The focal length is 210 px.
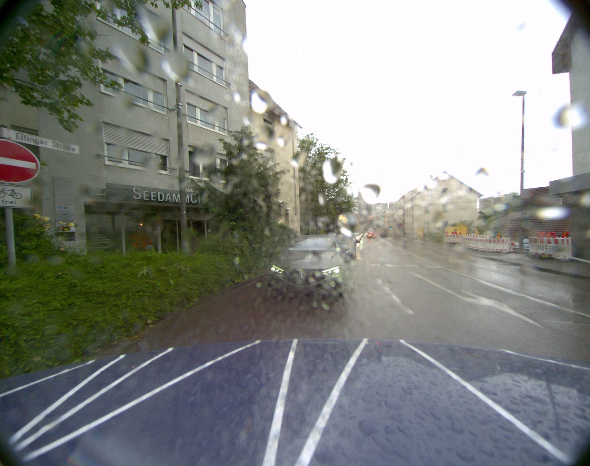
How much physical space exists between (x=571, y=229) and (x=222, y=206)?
16002mm

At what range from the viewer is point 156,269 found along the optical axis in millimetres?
4190

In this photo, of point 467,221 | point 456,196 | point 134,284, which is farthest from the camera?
point 456,196

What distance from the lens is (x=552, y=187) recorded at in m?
9.94

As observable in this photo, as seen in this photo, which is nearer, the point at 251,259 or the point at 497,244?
the point at 251,259

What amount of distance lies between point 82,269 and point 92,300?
1.02m

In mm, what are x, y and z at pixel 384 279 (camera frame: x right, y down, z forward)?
(3157, 1588, 7412)

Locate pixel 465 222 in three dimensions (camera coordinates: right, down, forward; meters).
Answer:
(25.80, -1.98, 31.61)

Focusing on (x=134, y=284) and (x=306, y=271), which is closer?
(x=134, y=284)

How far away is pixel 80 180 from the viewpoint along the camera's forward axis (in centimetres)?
720

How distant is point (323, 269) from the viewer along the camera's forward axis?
4.84 metres

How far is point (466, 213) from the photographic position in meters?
35.1

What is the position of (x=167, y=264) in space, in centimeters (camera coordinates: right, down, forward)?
(-285, 66, 458)

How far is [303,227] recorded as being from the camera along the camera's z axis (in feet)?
80.8

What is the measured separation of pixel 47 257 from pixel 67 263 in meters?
0.70

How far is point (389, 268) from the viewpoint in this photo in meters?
9.77

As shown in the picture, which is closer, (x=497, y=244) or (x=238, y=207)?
(x=238, y=207)

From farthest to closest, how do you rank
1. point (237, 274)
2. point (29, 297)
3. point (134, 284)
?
point (237, 274)
point (134, 284)
point (29, 297)

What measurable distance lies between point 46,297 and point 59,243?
240 centimetres

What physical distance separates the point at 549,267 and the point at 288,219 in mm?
15328

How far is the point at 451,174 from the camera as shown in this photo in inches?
1391

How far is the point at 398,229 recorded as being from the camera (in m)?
57.2

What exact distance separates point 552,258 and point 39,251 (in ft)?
59.4
